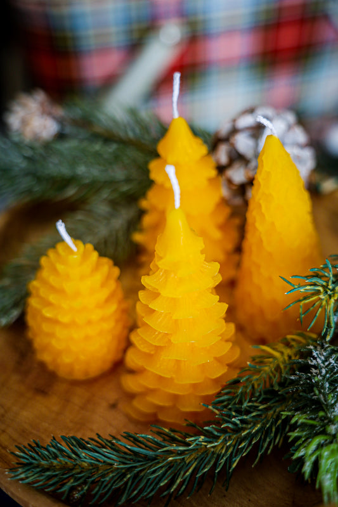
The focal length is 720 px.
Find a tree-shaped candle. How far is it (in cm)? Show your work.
Location: (179, 329)
Edges: (173, 167), (173, 422)
Span in the image = 422 - 167 = 255 px
True span ≈ 10.2 cm
Depth = focal length * true span / span in the image = 720 * 10.2 / 255 = 28.8 cm
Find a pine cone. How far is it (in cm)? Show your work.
Location: (249, 146)
Edges: (219, 170), (301, 126)
Span in the image = sqrt((301 - 219)^2 + (170 - 126)^2) = 93 px
True span ≈ 4.5 cm
Depth = focal length * true span / span in the image = 720 * 4.5 / 93 = 34.8 cm
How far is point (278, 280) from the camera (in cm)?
30.9
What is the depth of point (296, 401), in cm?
27.3
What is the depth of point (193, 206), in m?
0.324
